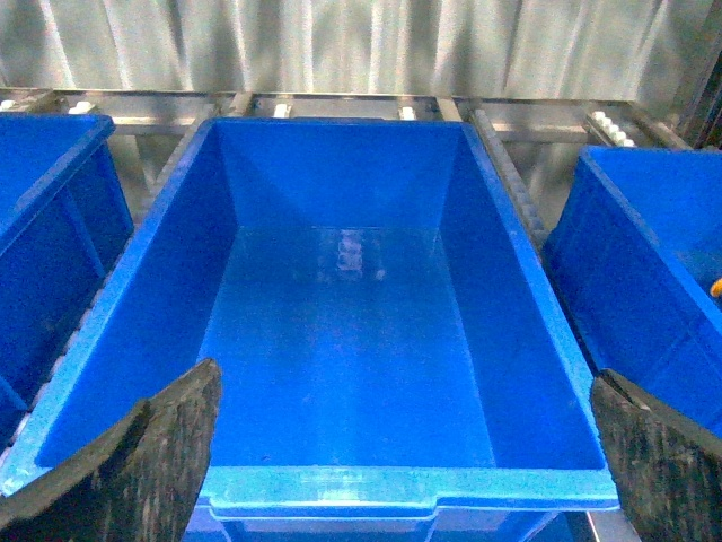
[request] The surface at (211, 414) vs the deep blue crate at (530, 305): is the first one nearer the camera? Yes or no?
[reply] Yes
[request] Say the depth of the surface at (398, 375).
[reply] About 505 millimetres
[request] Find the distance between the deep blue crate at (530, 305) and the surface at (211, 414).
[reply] About 324 millimetres
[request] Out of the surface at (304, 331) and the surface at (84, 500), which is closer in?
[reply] The surface at (84, 500)
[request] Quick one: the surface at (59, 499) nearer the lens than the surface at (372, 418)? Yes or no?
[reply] Yes
